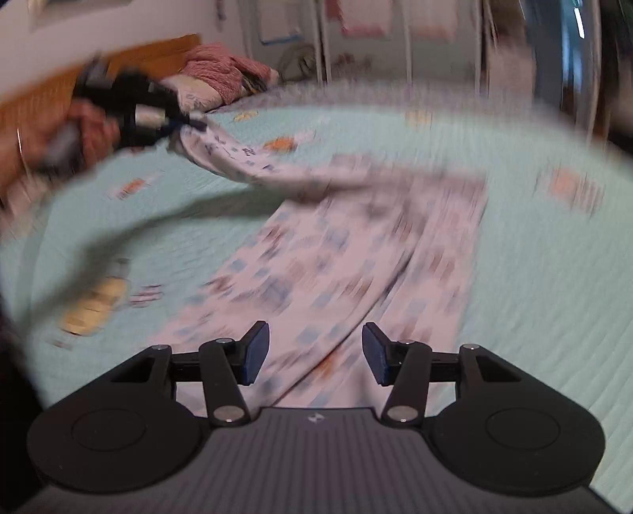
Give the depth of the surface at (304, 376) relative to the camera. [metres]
About 0.182 metres.
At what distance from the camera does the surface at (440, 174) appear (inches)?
Looks like 16.2 inches.
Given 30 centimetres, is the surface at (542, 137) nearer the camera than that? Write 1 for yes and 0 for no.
0
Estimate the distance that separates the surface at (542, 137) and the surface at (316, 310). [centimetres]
Estimated: 78.7 centimetres.
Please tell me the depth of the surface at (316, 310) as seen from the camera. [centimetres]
22.3 centimetres from the camera.
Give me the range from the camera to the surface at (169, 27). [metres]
It's about 1.405 metres away.
